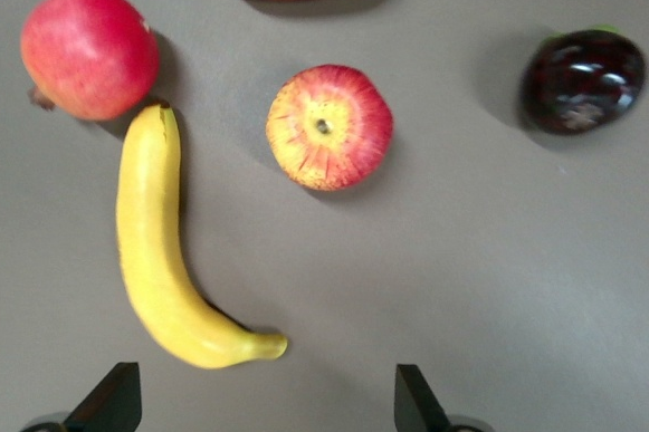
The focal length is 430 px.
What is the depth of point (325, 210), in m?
0.305
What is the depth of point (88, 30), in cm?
24.4
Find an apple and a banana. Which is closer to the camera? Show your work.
Apple: at (330, 120), depth ≈ 23.8 cm
Banana: at (198, 334), depth ≈ 28.8 cm
Comparison: 23.8 < 28.8
Closer: apple
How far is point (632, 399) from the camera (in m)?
0.292
